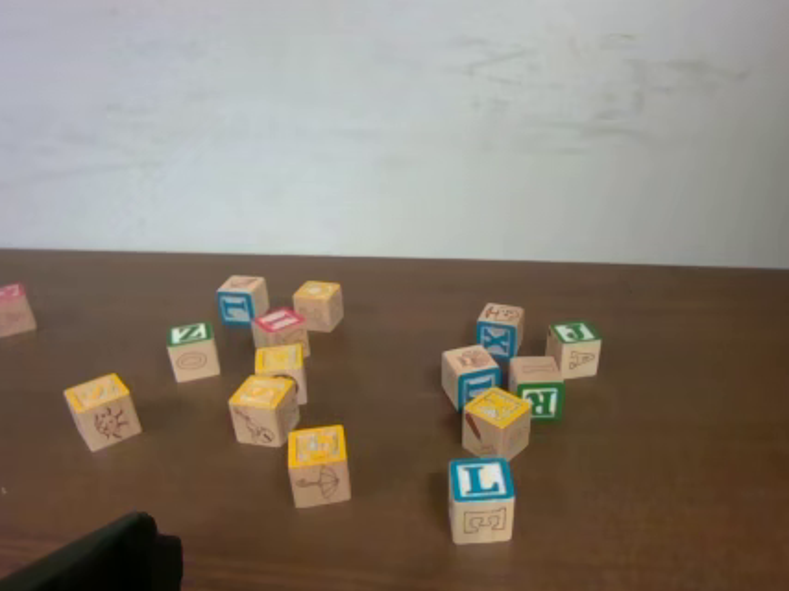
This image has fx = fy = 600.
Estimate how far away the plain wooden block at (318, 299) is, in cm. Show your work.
Real size: about 4.3 cm
Edges: (318, 281), (318, 331)
Apparent size = 331 - 281 = 50 px
Depth = focal length * real size / apparent size = 600 * 4.3 / 50 = 51.6 cm
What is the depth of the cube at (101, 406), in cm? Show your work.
Real size: about 4.1 cm
Edges: (92, 381), (115, 442)
Apparent size = sqrt((115 - 92)^2 + (442 - 381)^2) = 65 px
Depth = focal length * real size / apparent size = 600 * 4.1 / 65 = 37.8 cm
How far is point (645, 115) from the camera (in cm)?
56.6
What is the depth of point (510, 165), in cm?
59.5
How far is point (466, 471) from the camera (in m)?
0.314
